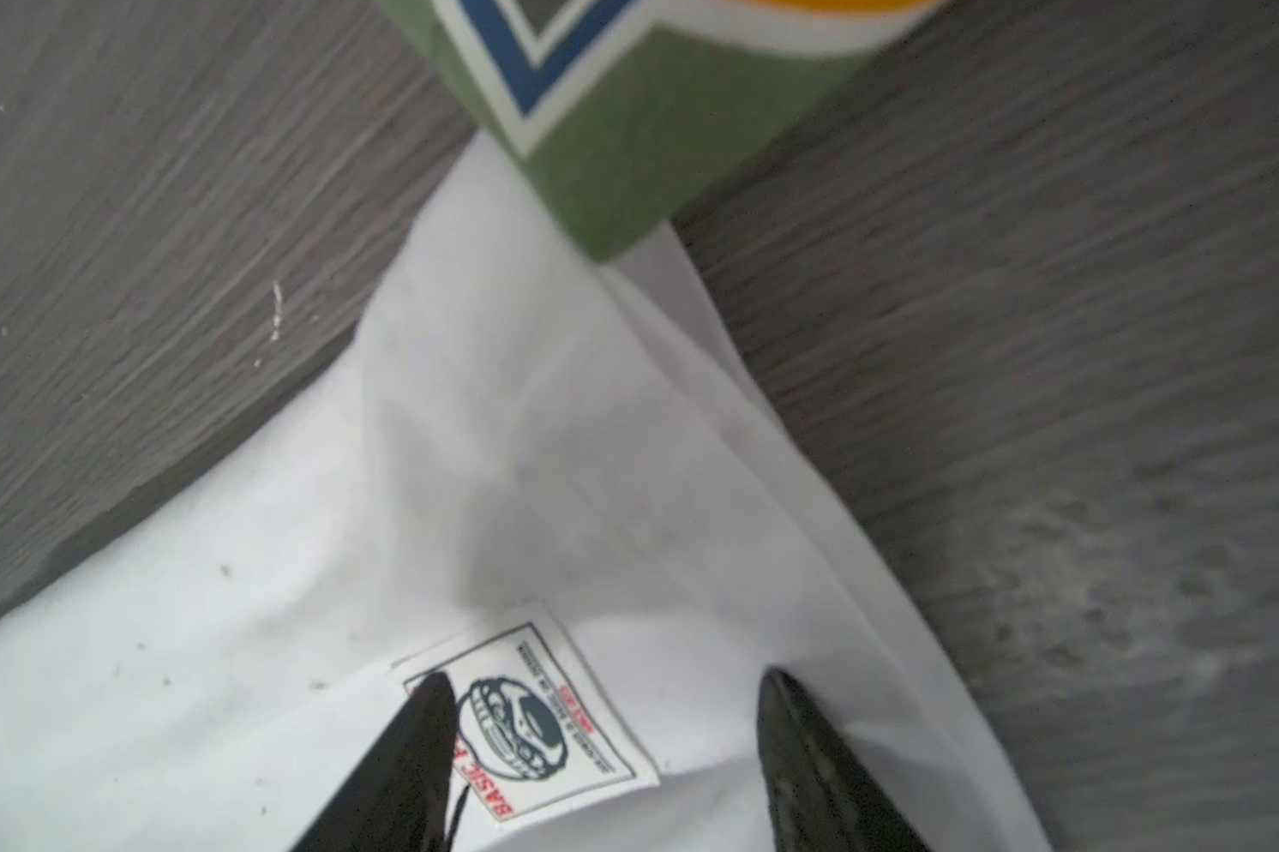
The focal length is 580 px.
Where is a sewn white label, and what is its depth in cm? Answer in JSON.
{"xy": [548, 756], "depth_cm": 10.7}
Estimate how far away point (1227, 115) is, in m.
0.063
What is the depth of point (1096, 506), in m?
0.075
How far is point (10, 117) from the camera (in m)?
0.138
